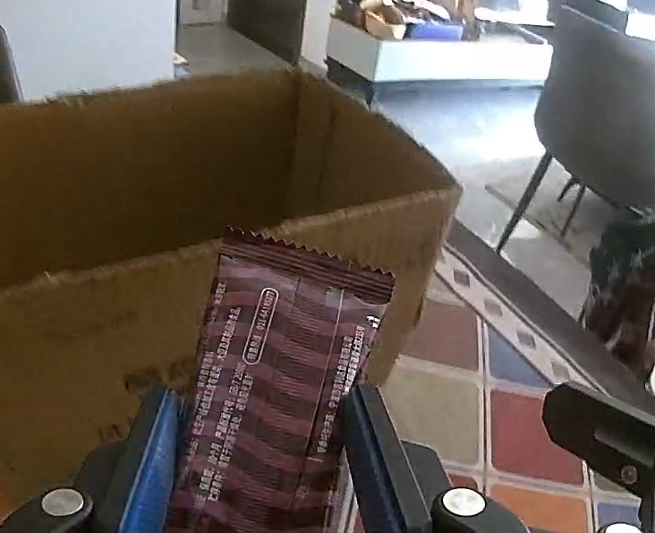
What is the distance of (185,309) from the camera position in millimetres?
197

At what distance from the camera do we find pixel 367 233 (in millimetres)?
226

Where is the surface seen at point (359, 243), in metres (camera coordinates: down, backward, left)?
(-0.009, -0.227, -0.013)

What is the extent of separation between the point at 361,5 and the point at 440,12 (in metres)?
0.421

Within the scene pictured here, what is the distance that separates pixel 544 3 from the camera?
314.9 centimetres

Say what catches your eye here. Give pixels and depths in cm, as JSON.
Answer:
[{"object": "dark maroon striped snack packet", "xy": [282, 412], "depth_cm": 11.9}, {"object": "open cardboard box", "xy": [107, 190], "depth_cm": 30.3}]

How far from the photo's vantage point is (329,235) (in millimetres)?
213

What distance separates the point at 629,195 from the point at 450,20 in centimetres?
154.8

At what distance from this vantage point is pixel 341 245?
0.220 meters

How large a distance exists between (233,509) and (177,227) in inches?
10.45

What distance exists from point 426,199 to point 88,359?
0.499ft

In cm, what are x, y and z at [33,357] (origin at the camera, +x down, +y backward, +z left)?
(3.3, -17.2, 10.2)

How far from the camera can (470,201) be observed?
2.044 m

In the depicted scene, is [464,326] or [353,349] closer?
[353,349]

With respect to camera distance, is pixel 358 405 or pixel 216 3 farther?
pixel 216 3

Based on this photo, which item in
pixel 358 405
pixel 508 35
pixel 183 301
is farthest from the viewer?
pixel 508 35

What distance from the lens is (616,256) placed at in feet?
2.090

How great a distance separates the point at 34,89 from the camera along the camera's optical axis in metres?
1.217
